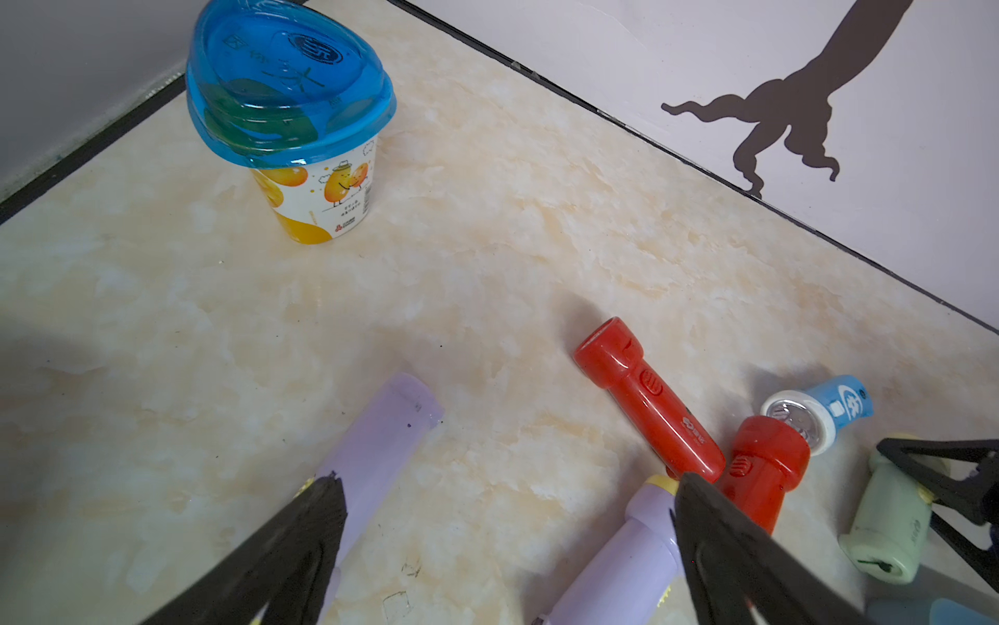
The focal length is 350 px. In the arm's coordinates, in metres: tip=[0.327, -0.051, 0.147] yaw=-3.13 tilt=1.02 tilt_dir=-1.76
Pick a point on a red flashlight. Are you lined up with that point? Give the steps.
Red flashlight: at (609, 354)
Spot straight below the gripper: (434, 507)
Offset right in the picture ≈ 0.107 m
Offset up in the picture ≈ 0.086 m
Picture right, in the arm's axes = (cos(yaw), sin(yaw)) = (cos(-3.13), sin(-3.13)) = (-1.000, -0.012)
Picture up, in the arm's axes = (-sin(yaw), cos(yaw)) = (0.012, -1.000)
Move = offset right · picture right + offset up · picture up = 0.107 · (-1.000, -0.012) + 0.086 · (0.012, -1.000) = (-0.106, -0.087) m
Goal = tip + move = (0.327, -0.051) + (-0.106, -0.087) = (0.221, -0.138) m
Length of the move = √((-0.106)² + (-0.087)²) = 0.137 m
Lined up (within 0.02 m)? 0.137 ≥ 0.02, so no
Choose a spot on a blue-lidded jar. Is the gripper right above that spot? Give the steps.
Blue-lidded jar: at (289, 85)
Spot straight below the gripper: (434, 507)
Offset right in the picture ≈ -0.101 m
Offset up in the picture ≈ 0.167 m
Picture right, in the arm's axes = (cos(yaw), sin(yaw)) = (cos(-3.13), sin(-3.13)) = (-1.000, -0.012)
Picture up, in the arm's axes = (-sin(yaw), cos(yaw)) = (0.012, -1.000)
Move = offset right · picture right + offset up · picture up = -0.101 · (-1.000, -0.012) + 0.167 · (0.012, -1.000) = (0.103, -0.166) m
Goal = tip + move = (0.327, -0.051) + (0.103, -0.166) = (0.430, -0.217) m
Length of the move = √(0.103² + (-0.166)²) = 0.195 m
Lined up (within 0.02 m)? 0.195 ≥ 0.02, so no
